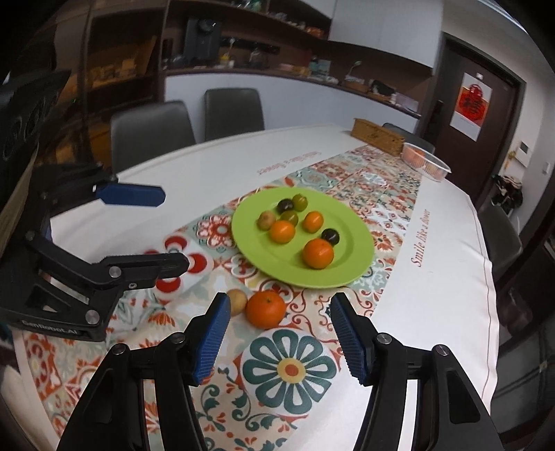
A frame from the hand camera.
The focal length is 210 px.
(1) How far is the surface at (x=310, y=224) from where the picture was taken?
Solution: From the lens, the surface at (x=310, y=224) is about 32.5 cm away.
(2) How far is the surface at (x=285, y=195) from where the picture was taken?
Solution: From the lens, the surface at (x=285, y=195) is about 38.3 cm away.
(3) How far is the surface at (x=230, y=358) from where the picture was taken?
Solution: From the lens, the surface at (x=230, y=358) is about 18.6 cm away.
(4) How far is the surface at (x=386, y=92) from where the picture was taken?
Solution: From the lens, the surface at (x=386, y=92) is about 151.5 cm away.
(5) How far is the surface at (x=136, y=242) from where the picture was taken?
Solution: From the lens, the surface at (x=136, y=242) is about 27.1 cm away.
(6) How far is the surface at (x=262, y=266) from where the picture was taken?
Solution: From the lens, the surface at (x=262, y=266) is about 25.4 cm away.
